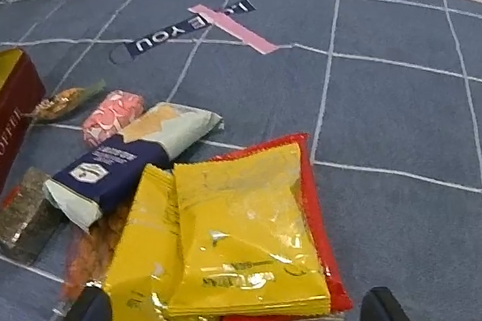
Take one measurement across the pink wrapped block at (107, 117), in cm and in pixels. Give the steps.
True size: about 5.2 cm
Edge pixels: (82, 137), (137, 95)
Apparent size = sqrt((137 - 82)^2 + (137 - 95)^2) = 69 px
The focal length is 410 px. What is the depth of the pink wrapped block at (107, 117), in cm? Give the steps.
Distance = focal length * true size / apparent size = 410 * 5.2 / 69 = 30.9 cm
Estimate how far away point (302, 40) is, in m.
0.355
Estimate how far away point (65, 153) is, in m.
0.305
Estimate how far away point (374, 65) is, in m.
0.325
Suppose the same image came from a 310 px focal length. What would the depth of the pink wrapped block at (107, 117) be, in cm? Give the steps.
Distance = focal length * true size / apparent size = 310 * 5.2 / 69 = 23.4 cm
